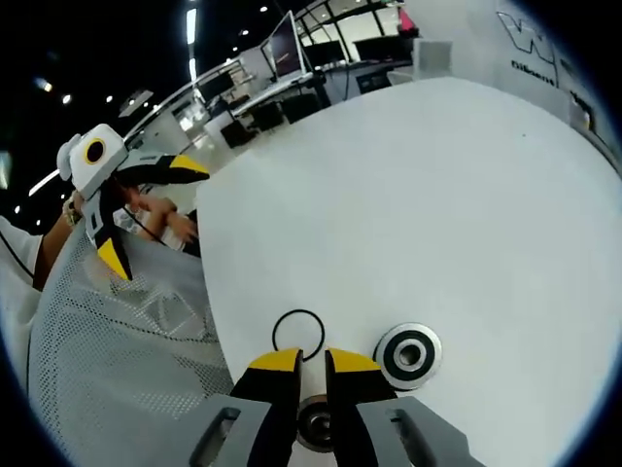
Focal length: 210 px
Question: depth from camera for pixel (389, 312)
Answer: 13.6cm

Question: Tell me if the metal wheel at (316, 424) is nearer to the camera than 3.8cm.
Answer: no

Question: Depth reading at pixel (246, 213)?
Answer: 27.7cm

Question: How far back from the lens is pixel (275, 179)?
Answer: 30.8cm

Question: Is pixel (478, 244) at a shallower depth than pixel (179, 275)?
Answer: yes

Question: Range to pixel (240, 353)?
Answer: 15.3cm

